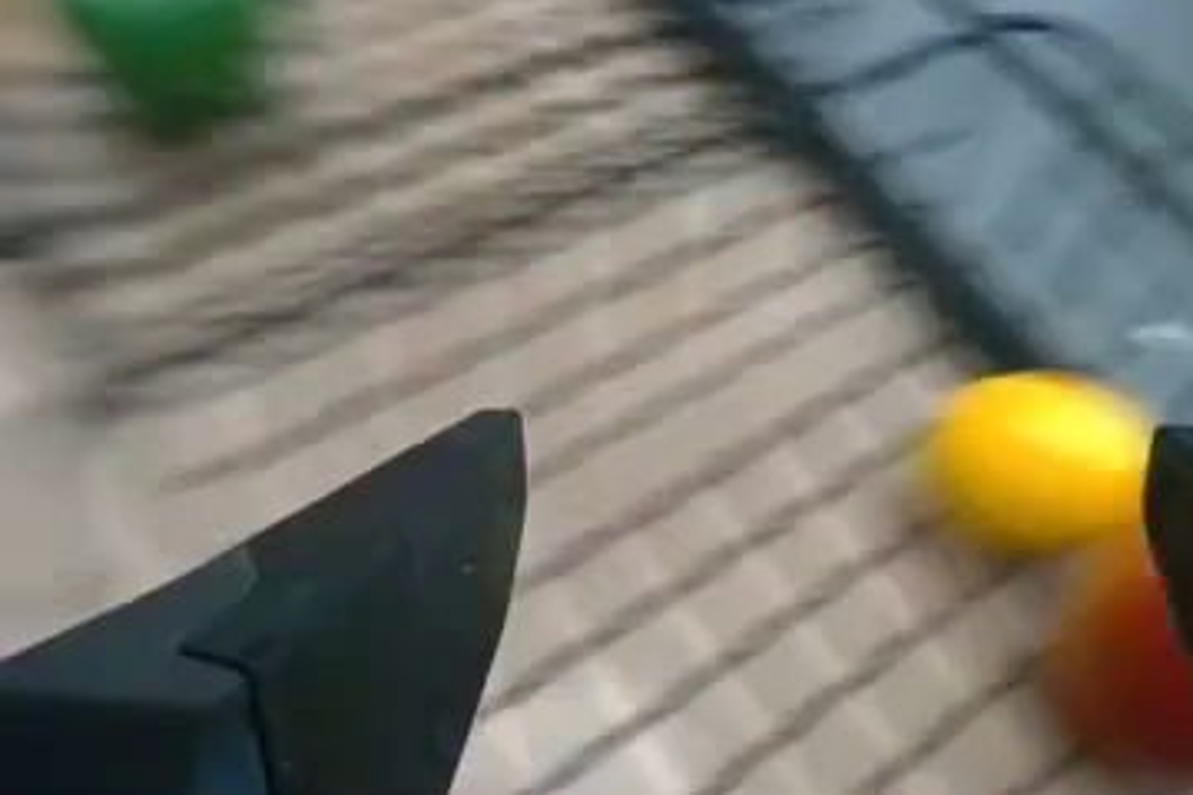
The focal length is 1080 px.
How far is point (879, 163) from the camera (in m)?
0.411
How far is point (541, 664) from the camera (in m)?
0.294
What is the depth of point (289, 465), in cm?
31.5
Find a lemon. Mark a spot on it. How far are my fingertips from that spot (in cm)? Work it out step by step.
Where the fingertips would meet: at (852, 463), depth ≈ 10.9 cm
Lemon: at (1042, 438), depth ≈ 30.9 cm
Ahead = object depth − fingertip depth = 30.9 − 10.9 = 20.0 cm
Right of the fingertips ≈ 7.4 cm
Down from the fingertips ≈ 2.7 cm
Total distance = √(ahead² + right² + down²) = √(20.0² + 7.4² + 2.7²) = 21.5 cm
